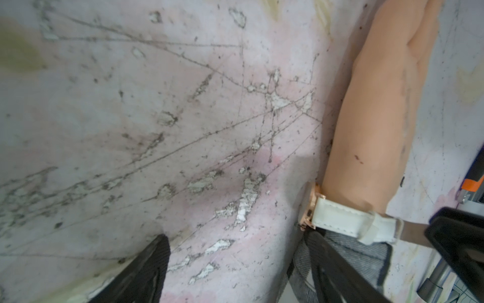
Along the gripper's pointing direction, how far is the fingertip plane from the white strap at [367, 226] in inches?
Answer: 0.5 inches
In this wrist-cam shot, is the white strap at [367, 226] right of the fingers?
Answer: yes
